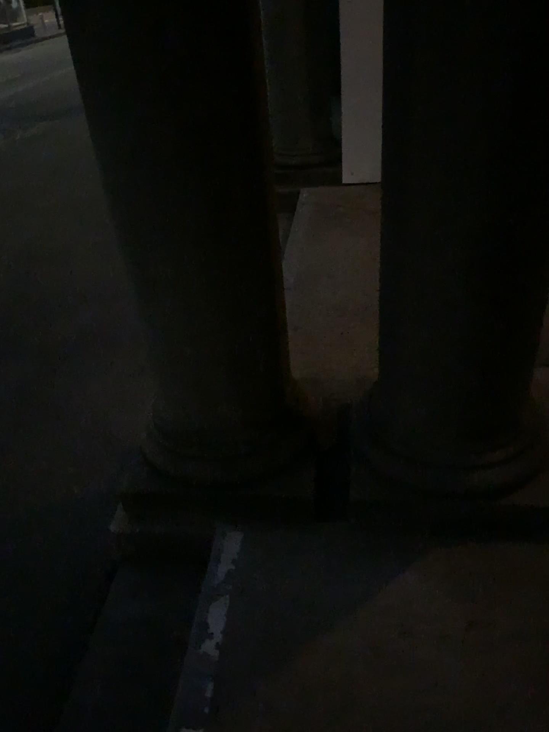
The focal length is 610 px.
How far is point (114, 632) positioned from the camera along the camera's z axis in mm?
1701

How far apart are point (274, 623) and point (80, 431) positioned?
133 cm

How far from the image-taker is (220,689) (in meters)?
1.38

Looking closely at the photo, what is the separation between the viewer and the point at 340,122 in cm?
408

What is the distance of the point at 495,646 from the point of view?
4.57 ft

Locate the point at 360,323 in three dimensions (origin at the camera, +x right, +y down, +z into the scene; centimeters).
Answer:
(37, -15, 260)

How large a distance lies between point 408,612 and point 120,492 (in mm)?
950

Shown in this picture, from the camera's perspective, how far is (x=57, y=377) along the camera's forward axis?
9.49 feet

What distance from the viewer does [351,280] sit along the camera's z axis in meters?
2.94

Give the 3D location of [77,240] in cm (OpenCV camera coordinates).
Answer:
(-143, -86, 443)

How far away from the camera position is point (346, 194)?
3.88 metres

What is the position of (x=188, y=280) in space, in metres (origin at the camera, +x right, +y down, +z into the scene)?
(-0.20, -0.19, 1.45)

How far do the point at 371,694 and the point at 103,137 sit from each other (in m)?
1.36

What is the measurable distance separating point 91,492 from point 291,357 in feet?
2.99

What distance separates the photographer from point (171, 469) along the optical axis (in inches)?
70.1

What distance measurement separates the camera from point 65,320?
3385 millimetres
